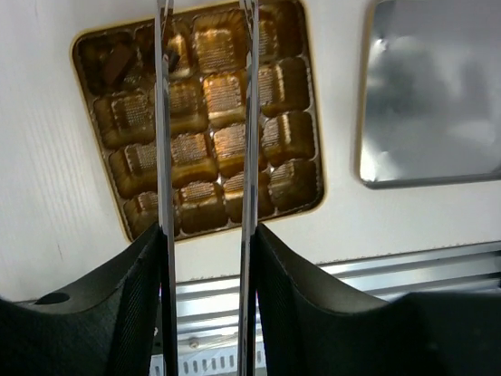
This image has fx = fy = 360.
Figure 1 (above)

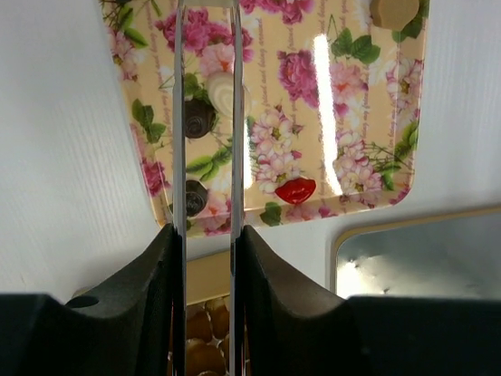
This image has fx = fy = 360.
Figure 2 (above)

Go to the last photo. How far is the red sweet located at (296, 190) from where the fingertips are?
about 157 millimetres
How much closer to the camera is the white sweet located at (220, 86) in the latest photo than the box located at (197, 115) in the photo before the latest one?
71 millimetres
